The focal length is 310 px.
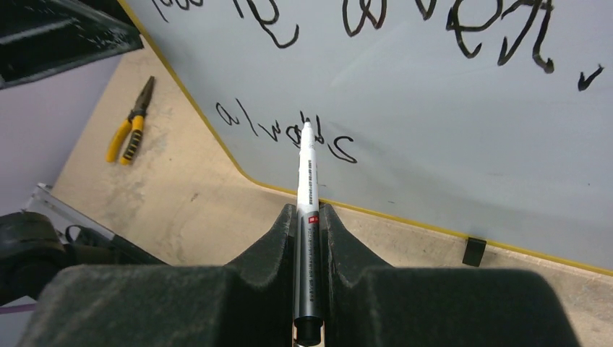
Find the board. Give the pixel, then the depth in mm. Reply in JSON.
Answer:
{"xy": [448, 144], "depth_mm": 185}

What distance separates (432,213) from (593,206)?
0.325ft

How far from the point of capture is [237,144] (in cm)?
30.4

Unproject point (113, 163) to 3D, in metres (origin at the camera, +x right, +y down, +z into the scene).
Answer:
(-0.329, -0.025, 0.515)

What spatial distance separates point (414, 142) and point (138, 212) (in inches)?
16.29

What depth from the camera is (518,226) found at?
0.215m

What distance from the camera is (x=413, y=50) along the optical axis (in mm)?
148

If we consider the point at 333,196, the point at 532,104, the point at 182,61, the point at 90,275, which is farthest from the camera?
the point at 333,196

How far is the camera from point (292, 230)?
113mm

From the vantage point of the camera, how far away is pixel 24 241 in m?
0.316

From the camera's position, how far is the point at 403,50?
0.495ft

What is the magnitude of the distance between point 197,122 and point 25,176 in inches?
14.46

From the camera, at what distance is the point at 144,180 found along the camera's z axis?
46.9 cm

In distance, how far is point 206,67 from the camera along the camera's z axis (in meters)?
0.230

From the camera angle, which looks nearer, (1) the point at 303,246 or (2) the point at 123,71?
(1) the point at 303,246

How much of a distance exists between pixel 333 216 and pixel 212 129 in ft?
0.690

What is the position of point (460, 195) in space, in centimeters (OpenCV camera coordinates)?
(10.2, 1.2, 21.7)
